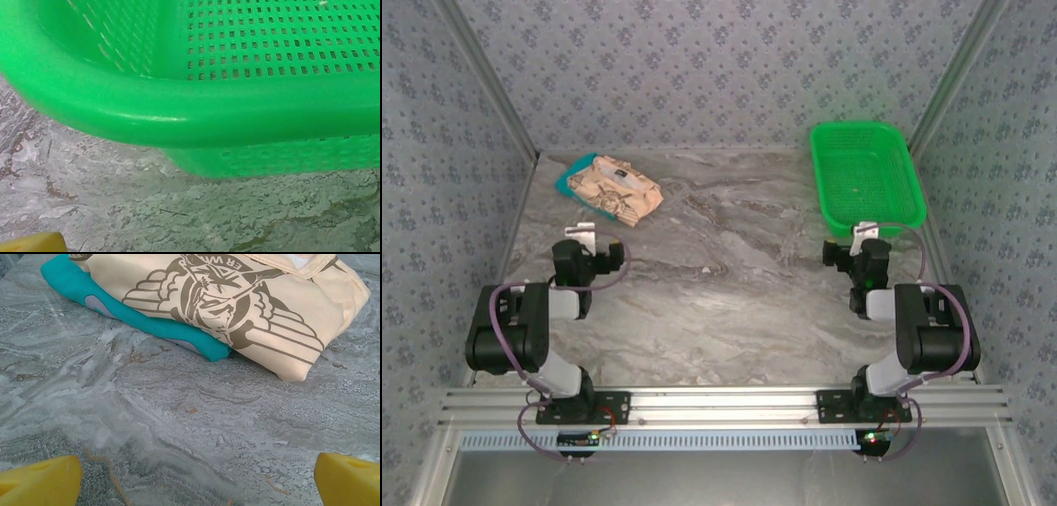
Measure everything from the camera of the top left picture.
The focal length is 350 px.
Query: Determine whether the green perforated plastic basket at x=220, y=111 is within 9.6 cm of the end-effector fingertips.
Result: Yes
